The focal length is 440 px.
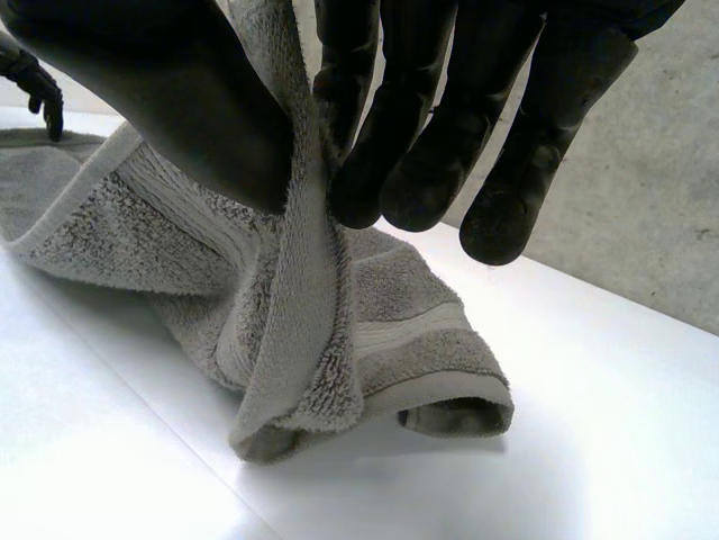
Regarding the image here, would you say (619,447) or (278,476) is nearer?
(278,476)

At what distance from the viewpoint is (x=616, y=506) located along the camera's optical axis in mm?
224

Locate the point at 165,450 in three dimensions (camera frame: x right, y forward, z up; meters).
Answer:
(-0.083, 0.191, -0.080)

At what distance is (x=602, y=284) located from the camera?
57.9cm

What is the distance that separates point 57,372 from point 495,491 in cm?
22.3

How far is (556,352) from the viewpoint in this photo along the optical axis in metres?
0.37

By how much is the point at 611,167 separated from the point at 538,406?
0.39 metres

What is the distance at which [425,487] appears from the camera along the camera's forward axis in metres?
0.21

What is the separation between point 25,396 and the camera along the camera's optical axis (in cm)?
20.0

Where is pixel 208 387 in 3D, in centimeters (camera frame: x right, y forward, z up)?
(-7.6, 22.9, -6.3)

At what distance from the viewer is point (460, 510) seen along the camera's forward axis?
0.664ft

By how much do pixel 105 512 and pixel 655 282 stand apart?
0.61m

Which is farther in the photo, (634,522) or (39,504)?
(634,522)

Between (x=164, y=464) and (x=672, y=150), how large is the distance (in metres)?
0.60

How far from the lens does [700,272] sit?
0.52 metres

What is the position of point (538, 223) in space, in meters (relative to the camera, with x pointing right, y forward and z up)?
(0.255, 0.614, 0.060)

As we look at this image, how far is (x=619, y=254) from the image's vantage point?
1.848 feet

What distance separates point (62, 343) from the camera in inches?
9.20

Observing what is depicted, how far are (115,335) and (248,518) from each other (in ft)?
0.43

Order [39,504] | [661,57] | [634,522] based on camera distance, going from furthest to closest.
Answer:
[661,57], [634,522], [39,504]

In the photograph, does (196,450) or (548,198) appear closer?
(196,450)

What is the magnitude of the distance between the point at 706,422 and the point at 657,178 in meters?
0.32

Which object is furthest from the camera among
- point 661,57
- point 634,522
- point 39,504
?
point 661,57
